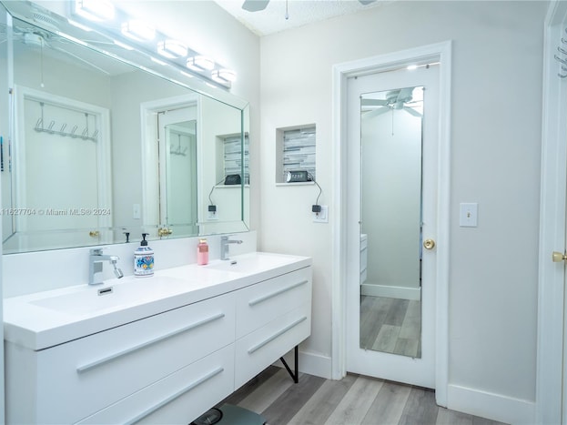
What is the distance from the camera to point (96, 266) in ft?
4.80

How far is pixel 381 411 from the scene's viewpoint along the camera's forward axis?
2002mm

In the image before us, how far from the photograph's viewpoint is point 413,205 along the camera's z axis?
7.33 ft

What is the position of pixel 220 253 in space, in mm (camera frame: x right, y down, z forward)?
(-399, 260, 2230)

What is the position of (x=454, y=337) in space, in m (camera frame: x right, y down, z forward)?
(1.00, 0.73, 2.04)

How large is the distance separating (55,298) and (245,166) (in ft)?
4.83

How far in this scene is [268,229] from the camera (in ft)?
8.65

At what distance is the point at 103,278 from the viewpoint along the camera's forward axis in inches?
59.5

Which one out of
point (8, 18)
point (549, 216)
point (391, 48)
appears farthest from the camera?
point (391, 48)

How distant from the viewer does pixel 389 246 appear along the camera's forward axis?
7.65ft

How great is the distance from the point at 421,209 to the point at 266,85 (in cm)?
143

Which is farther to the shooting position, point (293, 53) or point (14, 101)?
point (293, 53)

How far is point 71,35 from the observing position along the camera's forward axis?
1427 mm

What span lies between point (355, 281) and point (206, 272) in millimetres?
1089

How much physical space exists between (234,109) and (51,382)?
1.87 meters

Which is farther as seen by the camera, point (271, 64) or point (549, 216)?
point (271, 64)

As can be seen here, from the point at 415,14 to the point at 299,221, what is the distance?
1484 mm

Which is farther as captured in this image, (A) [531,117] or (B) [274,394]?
(B) [274,394]

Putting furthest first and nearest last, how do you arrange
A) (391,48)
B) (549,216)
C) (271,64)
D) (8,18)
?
(271,64)
(391,48)
(549,216)
(8,18)

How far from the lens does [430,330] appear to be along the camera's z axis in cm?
219

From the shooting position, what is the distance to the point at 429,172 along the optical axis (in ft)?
7.15

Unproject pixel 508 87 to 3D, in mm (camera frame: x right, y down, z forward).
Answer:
(1217, -675, 1893)

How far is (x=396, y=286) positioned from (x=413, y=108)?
1.15m
